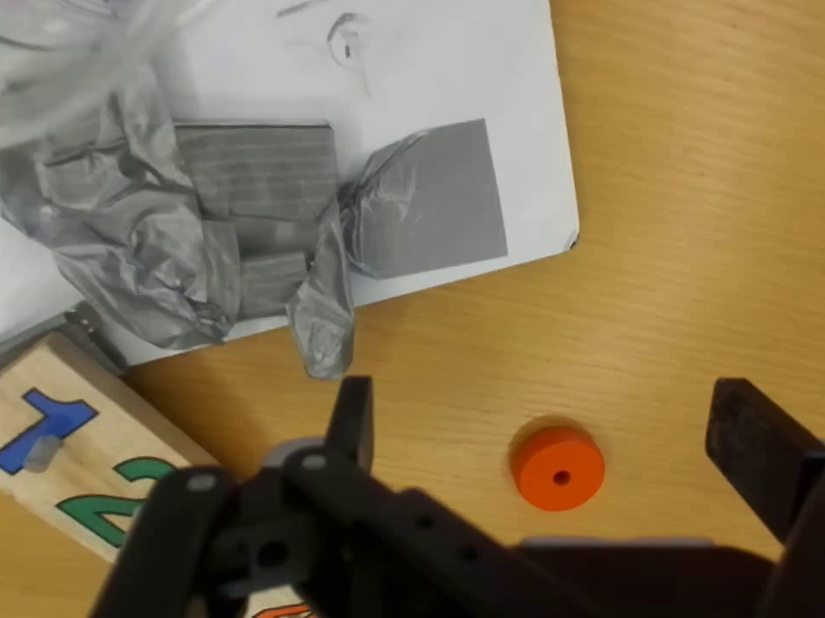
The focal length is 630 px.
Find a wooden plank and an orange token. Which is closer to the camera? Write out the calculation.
Wooden plank: at (57, 397), depth ≈ 19.8 cm
Orange token: at (557, 462), depth ≈ 25.4 cm
Comparison: 19.8 < 25.4
Closer: wooden plank
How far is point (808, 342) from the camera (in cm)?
25.2
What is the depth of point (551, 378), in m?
0.248
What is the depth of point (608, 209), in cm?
22.2
